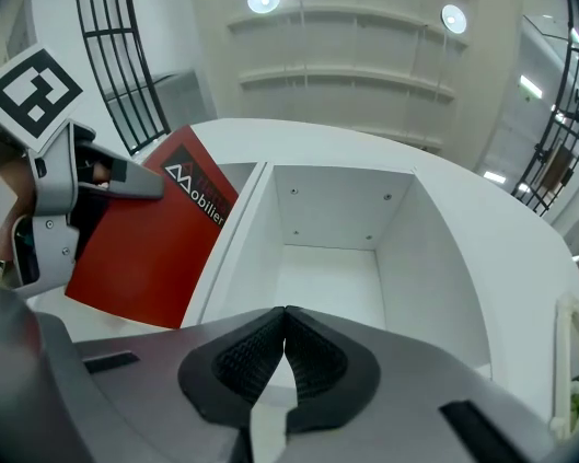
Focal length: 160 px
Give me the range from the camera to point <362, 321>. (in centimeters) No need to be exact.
Roughly 33 centimeters.
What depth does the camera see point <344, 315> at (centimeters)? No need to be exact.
Roughly 35 centimeters.
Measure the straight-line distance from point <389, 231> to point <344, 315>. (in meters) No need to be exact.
Around 0.22 meters.
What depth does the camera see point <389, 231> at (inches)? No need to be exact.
About 14 inches from the camera.
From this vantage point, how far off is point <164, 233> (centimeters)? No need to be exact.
About 17 centimeters from the camera.
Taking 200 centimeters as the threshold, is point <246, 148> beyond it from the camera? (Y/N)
N
